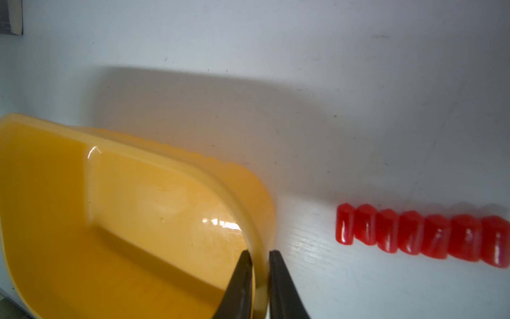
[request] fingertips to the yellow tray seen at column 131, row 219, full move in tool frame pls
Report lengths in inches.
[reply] left 5, down 2, forward 3
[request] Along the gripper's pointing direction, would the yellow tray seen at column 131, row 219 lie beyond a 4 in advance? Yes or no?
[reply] No.
